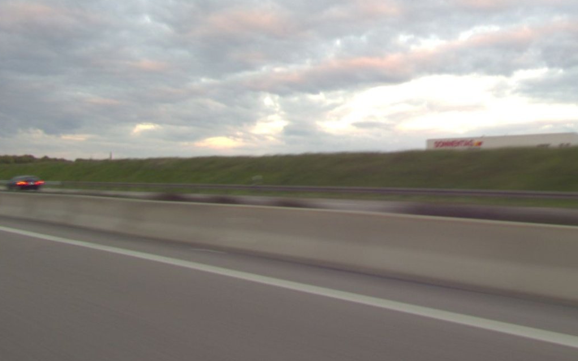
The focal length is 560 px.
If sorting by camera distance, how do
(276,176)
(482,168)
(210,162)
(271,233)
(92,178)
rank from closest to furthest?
(271,233)
(482,168)
(276,176)
(210,162)
(92,178)

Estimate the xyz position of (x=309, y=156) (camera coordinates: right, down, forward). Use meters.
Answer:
(1.87, -2.14, 50.87)

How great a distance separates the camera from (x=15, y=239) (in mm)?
13813

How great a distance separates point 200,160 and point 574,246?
58.0 metres

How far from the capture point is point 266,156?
5414 centimetres

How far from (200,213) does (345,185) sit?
29847 mm

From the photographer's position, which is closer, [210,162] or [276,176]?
[276,176]

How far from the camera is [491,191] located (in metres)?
26.1

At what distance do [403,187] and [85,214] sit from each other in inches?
957

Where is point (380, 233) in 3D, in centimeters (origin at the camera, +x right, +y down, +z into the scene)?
(131, 73, 791)

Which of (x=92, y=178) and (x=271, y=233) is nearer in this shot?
(x=271, y=233)

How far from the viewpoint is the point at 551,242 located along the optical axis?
5.98 m

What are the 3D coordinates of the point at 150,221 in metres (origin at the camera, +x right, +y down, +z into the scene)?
(-2.98, 0.87, 13.22)

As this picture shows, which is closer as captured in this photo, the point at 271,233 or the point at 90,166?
the point at 271,233

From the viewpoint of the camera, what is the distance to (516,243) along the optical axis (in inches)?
250

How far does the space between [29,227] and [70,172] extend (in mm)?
70125

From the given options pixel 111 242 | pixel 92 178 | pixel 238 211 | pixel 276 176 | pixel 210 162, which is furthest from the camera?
pixel 92 178

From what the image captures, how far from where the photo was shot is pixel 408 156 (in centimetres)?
4027

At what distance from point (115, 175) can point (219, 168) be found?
19.8 m

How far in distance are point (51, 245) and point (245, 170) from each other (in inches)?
1602

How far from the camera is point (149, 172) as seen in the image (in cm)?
6584

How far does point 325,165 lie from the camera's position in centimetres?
4551

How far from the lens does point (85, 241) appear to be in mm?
12998
